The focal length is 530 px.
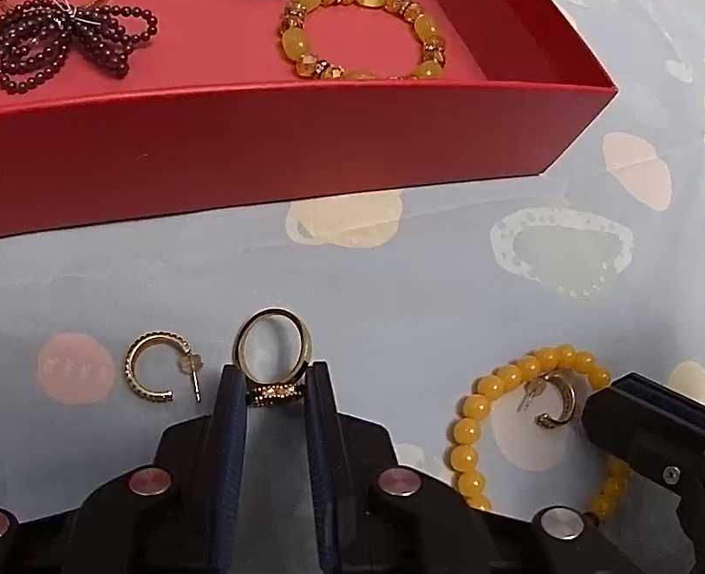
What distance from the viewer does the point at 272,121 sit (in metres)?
0.12

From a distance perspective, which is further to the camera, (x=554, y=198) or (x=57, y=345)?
(x=554, y=198)

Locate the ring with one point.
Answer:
(272,352)

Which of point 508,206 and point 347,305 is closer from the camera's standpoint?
point 347,305

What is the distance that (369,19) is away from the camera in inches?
8.11

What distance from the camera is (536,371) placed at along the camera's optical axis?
0.513 feet

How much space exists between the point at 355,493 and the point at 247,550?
1.96 inches

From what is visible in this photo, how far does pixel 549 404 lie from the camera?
0.16 meters

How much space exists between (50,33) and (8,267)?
8.6 cm

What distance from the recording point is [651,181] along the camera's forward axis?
22.6 cm

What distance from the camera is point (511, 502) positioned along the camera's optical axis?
0.14 m

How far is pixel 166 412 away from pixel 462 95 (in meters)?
0.11

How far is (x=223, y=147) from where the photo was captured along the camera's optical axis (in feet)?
0.40

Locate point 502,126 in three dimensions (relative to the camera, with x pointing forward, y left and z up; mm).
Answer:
(152, -46, 47)

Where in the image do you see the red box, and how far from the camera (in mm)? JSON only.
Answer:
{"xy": [185, 161], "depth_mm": 121}

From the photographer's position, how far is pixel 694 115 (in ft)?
0.91

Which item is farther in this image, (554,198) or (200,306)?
(554,198)

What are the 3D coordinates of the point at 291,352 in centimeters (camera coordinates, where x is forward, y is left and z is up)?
(13.8, 1.6, -1.7)
